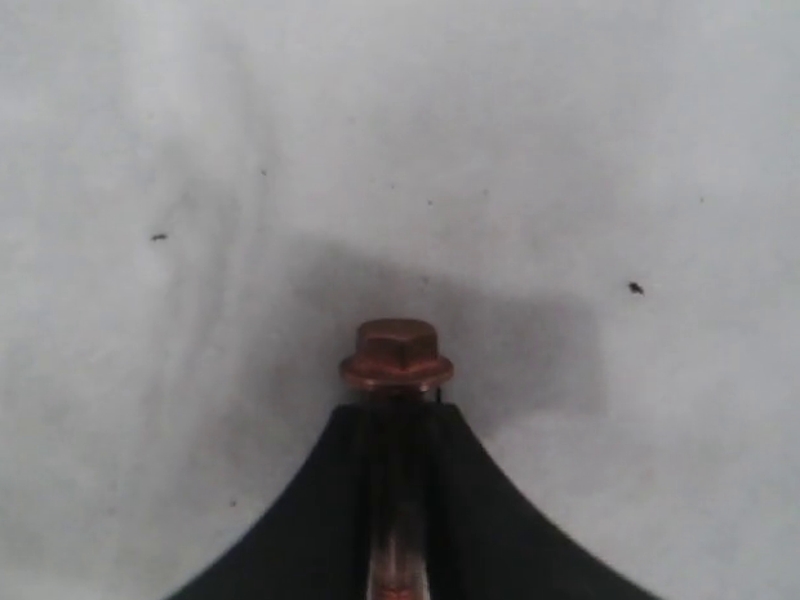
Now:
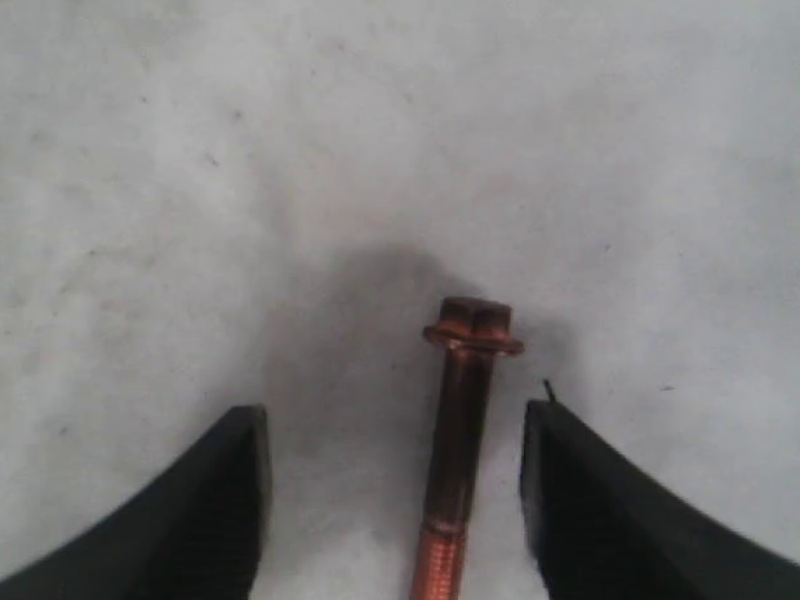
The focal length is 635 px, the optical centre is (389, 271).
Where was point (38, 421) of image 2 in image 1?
out of view
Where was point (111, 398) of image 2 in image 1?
out of view
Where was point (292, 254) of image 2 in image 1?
out of view
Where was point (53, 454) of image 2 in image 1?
out of view
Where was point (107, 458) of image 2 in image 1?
out of view
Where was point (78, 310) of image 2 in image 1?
out of view
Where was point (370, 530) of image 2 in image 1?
out of view
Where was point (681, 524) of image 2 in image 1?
on the gripper
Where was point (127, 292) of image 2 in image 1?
out of view
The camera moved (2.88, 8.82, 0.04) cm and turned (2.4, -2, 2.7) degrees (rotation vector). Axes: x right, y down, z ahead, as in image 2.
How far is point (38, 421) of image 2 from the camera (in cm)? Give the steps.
Same point in image 1: out of view, so can't triangulate
Depth ≈ 12.8 cm
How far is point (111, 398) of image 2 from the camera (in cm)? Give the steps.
Same point in image 1: out of view, so can't triangulate
Depth ≈ 13.0 cm
